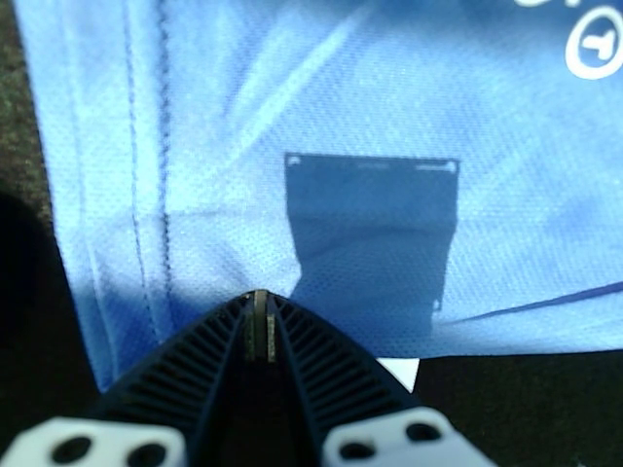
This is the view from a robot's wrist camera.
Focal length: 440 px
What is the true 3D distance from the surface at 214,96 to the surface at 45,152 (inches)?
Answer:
1.8 in.
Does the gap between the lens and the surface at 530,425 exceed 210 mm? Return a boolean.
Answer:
False
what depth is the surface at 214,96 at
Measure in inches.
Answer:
4.5 in.
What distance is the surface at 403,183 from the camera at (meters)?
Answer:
0.123 m.
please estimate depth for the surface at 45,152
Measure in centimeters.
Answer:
11.3 cm.
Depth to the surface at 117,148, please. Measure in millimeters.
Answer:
114 mm.
